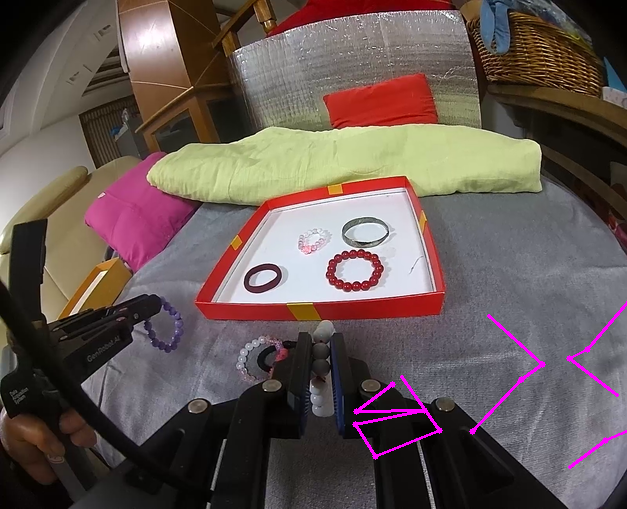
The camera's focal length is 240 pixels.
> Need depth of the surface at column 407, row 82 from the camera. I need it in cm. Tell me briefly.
Depth: 61.8 cm.
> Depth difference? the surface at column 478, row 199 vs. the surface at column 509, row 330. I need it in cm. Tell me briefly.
17.0 cm farther.
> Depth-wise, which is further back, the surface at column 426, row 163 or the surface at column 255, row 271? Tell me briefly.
the surface at column 426, row 163
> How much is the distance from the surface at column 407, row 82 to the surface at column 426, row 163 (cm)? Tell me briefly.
I'd say 58.3 cm.
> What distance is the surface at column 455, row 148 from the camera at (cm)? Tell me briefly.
34.3 cm from the camera.
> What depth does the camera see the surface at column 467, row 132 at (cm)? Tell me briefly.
The surface at column 467, row 132 sits about 34.7 cm away.
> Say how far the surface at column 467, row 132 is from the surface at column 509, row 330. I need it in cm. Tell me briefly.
My estimate is 40.5 cm.
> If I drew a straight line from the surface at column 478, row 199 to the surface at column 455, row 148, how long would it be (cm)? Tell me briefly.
Close to 10.6 cm.
